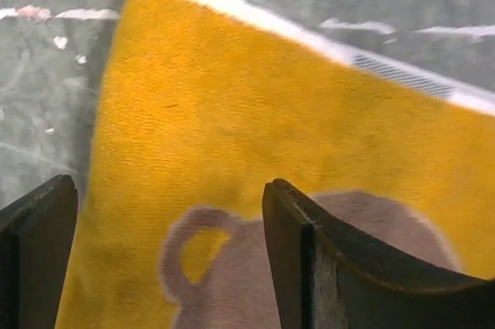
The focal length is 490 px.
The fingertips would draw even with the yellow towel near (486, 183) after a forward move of 1 in.
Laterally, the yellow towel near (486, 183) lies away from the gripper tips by 5 in right.
